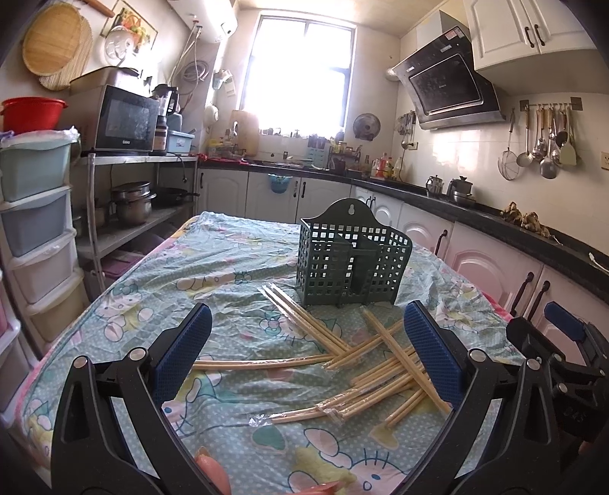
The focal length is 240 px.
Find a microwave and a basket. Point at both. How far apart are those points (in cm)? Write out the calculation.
Microwave: pixel (132, 115), depth ≈ 69.1 cm
Basket: pixel (352, 258), depth ≈ 35.6 cm
Gap across the image ≈ 98.5 cm
Depth gap = 69.1 - 35.6 = 33.5 cm
Straight-line distance = sqrt(gap across the image^2 + depth gap^2) = sqrt(98.5^2 + 33.5^2) = 104.0 cm
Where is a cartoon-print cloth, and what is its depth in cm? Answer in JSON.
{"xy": [225, 256], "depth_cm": 47.9}
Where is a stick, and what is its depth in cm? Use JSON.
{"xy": [369, 316], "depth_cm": 32.4}
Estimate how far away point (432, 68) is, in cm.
106.4
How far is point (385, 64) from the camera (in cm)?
199.3
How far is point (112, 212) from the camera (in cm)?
93.2
